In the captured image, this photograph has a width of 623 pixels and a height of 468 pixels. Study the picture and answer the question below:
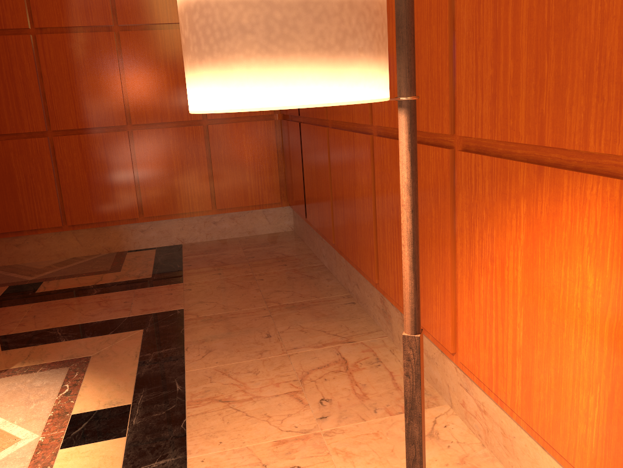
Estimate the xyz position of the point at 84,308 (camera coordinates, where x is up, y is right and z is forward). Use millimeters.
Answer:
(-617, -1467, 3481)

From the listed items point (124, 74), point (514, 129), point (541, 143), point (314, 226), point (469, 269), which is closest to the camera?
point (541, 143)

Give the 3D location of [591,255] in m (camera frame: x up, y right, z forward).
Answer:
(-0.10, 0.64, 1.22)

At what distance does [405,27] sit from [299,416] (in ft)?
5.69

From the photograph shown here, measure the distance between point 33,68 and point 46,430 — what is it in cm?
313

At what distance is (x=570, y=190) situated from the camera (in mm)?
1267

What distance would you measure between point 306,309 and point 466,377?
4.46ft

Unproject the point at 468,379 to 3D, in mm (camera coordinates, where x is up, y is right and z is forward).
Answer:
(-613, 579, 1984)

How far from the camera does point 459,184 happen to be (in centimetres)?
179

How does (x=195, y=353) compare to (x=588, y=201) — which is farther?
(x=195, y=353)

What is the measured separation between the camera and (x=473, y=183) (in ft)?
5.56

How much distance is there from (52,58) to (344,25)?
14.2ft

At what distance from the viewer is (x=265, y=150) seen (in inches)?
191

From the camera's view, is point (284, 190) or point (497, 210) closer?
point (497, 210)

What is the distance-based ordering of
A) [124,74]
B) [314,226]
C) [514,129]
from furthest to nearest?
1. [124,74]
2. [314,226]
3. [514,129]

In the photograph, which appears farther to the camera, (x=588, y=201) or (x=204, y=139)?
(x=204, y=139)

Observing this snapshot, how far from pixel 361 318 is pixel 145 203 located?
2.48 m

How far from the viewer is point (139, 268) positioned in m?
4.24

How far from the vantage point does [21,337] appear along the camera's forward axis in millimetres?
3093

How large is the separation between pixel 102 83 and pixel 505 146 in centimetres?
378

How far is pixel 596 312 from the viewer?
1227 mm

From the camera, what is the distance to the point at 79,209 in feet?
15.0

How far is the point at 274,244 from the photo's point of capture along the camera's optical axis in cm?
469
